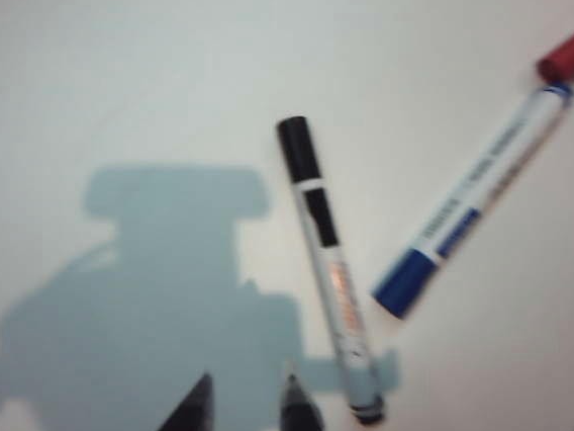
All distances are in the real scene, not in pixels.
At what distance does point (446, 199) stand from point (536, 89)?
0.078 m

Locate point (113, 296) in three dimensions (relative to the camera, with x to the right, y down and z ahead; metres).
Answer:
(-0.083, 0.039, 0.223)

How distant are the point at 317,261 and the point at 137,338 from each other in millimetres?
93

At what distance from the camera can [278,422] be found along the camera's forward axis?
22.0 centimetres

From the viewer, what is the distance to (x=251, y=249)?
0.744 ft

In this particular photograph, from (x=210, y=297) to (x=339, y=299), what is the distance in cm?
6.2

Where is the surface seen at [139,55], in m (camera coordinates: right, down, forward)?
(-0.074, -0.081, 0.233)

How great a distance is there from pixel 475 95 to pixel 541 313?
11.5 cm

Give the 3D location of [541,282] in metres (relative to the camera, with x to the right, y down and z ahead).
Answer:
(0.128, 0.034, 0.230)

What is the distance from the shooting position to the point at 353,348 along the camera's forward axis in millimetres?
215

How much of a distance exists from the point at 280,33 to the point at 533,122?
134mm

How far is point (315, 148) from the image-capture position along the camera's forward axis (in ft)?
0.762

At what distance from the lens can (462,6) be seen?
0.243 meters

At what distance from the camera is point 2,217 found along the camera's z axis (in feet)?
0.734

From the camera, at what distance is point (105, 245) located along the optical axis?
225 millimetres

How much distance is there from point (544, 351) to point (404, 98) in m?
0.144

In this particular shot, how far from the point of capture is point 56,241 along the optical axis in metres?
0.224

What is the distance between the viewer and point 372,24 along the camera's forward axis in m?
0.240
